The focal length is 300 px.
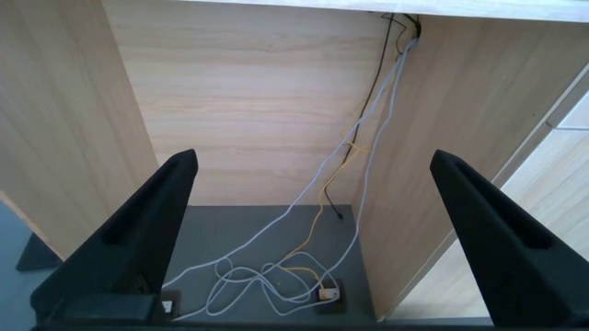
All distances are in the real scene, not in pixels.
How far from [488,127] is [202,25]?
63.8 cm

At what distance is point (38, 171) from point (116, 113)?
0.900 ft

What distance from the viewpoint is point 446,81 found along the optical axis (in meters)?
0.624

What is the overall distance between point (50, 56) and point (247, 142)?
0.536 meters

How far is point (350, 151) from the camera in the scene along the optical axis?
3.379 ft

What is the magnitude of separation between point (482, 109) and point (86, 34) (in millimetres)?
773

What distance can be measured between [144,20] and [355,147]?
0.679 m

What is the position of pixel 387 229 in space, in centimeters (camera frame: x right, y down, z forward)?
(27.5, 15.1, 90.0)

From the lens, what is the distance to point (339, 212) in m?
1.202

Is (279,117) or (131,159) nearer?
(131,159)

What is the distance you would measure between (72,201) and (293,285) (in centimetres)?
68.2

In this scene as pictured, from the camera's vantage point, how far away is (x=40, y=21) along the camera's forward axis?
0.519 metres

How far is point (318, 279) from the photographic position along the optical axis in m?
1.049

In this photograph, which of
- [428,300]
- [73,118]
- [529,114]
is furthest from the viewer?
[428,300]

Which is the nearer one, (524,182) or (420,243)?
(524,182)

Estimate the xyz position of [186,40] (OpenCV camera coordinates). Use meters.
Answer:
(-0.256, -0.330, 0.752)

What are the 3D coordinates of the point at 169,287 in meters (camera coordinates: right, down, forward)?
(-0.392, 0.353, 1.008)

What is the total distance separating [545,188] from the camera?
1.621ft

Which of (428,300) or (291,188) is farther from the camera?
(291,188)

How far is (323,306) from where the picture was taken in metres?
1.005

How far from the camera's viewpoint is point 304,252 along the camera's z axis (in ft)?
3.604

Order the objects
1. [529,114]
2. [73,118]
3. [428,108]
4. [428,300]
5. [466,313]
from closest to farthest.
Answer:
[529,114] < [73,118] < [428,108] < [428,300] < [466,313]

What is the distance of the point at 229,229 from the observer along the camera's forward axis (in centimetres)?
113.7
